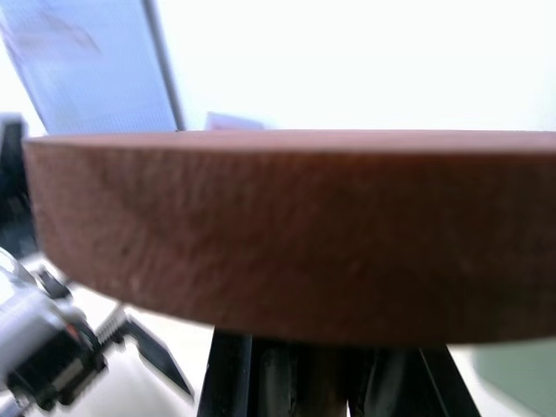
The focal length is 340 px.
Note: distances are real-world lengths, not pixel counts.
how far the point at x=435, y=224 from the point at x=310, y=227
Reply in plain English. My estimate is 1.5 centimetres.
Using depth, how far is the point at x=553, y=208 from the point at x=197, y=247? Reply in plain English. My estimate is 4.6 centimetres.
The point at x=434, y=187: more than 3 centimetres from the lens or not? Yes.
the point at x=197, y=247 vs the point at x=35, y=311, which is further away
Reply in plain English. The point at x=35, y=311, by depth.
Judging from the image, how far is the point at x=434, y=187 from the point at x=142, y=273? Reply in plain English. The distance is about 4.2 centimetres.
